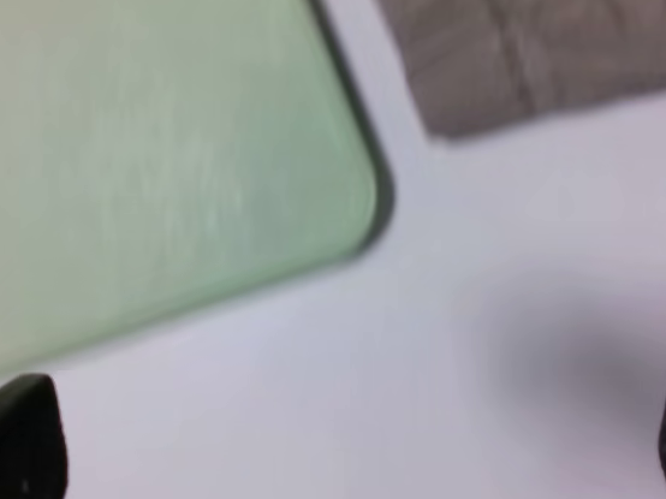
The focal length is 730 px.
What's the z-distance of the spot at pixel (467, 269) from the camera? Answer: ~31.5 cm
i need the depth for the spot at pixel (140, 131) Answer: ~33.3 cm
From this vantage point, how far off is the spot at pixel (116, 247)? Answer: ~33.8 cm
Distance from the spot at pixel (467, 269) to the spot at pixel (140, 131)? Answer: ~16.0 cm
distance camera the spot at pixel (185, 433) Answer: ~33.9 cm
